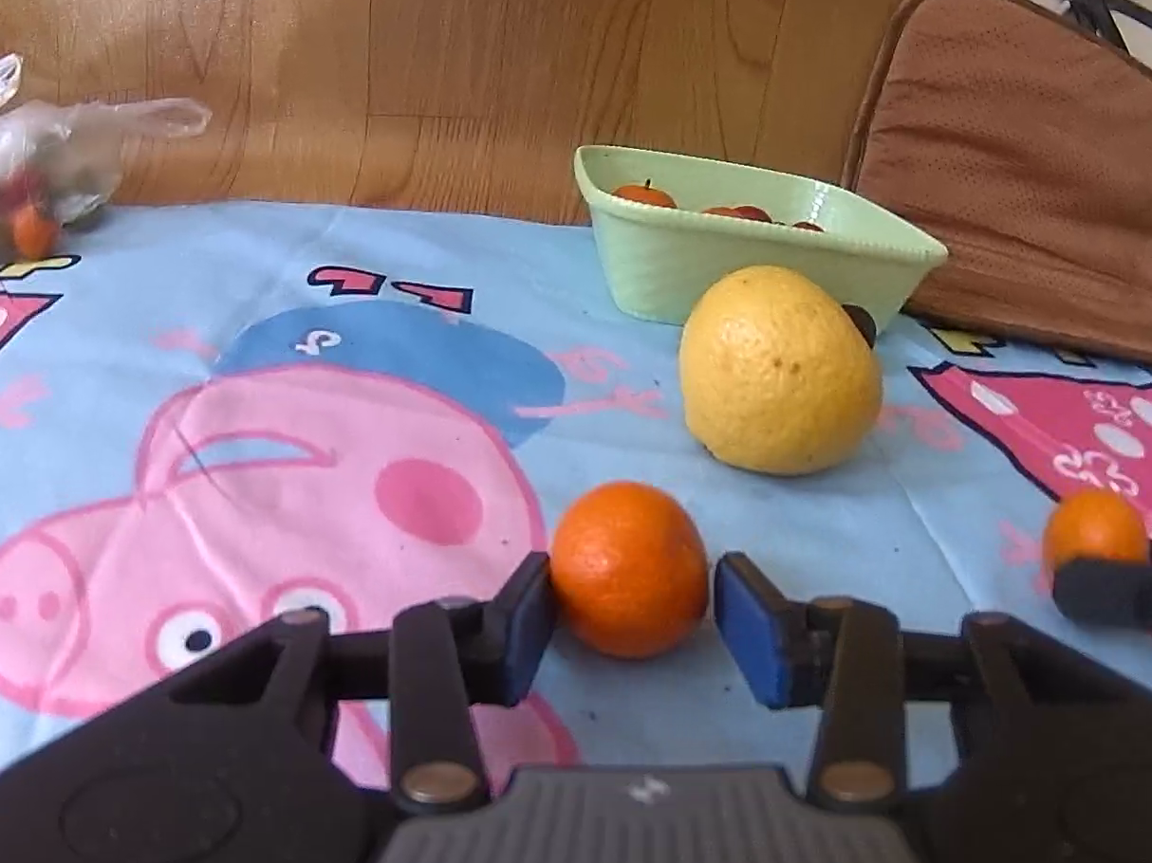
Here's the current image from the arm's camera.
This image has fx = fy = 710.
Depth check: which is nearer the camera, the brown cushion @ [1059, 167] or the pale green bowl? the pale green bowl
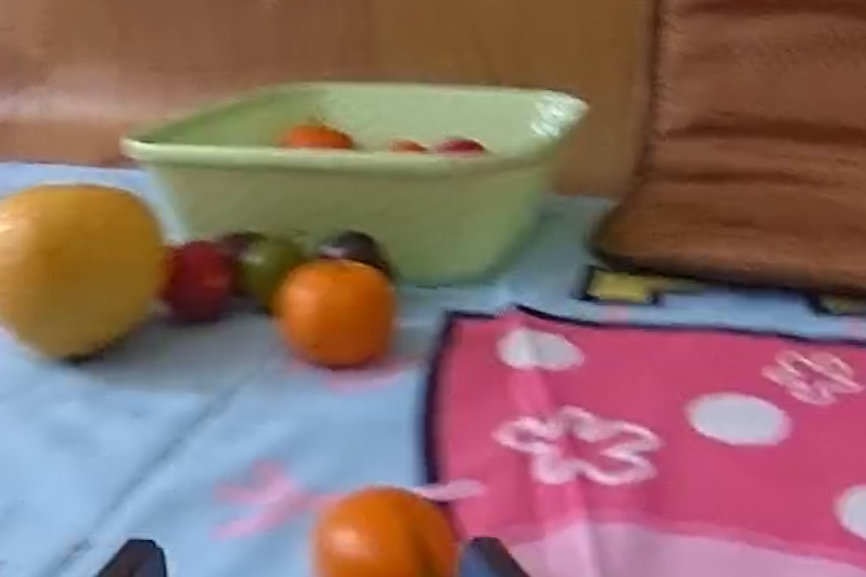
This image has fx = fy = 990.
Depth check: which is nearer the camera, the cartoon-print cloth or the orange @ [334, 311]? the cartoon-print cloth
